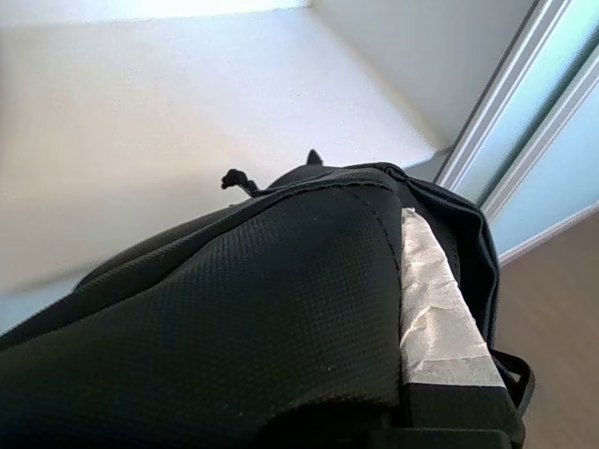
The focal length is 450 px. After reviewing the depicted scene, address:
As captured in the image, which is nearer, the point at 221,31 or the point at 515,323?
the point at 221,31

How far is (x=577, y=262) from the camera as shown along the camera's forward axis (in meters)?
1.518

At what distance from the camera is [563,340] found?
1.275m

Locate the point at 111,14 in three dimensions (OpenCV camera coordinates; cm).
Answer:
(-34.8, -39.1, 88.1)

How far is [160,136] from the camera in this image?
0.726 meters

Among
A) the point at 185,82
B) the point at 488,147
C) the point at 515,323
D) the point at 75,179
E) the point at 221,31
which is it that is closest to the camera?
the point at 75,179

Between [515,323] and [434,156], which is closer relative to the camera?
[434,156]

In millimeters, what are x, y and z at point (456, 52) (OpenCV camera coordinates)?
(267, -292, 757)

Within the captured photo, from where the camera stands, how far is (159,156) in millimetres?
693

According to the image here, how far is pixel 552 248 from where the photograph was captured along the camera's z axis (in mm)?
1526

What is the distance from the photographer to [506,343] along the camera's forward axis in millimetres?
1231

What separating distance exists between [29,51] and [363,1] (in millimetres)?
626

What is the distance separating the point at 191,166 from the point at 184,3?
0.444 metres

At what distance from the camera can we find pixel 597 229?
1.578m

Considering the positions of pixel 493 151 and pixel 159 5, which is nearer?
pixel 493 151

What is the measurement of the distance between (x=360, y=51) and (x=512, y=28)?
40.2 cm

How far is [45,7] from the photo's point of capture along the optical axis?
80.5cm

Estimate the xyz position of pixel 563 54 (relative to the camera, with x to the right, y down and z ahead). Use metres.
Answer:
(0.388, -0.250, 0.640)

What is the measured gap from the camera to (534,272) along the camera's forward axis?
1.456 meters

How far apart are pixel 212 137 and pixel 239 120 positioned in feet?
0.229

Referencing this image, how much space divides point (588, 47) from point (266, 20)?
25.78 inches

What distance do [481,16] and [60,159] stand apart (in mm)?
657

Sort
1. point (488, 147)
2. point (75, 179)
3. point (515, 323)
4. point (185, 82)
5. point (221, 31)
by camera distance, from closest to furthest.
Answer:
point (75, 179), point (488, 147), point (185, 82), point (221, 31), point (515, 323)
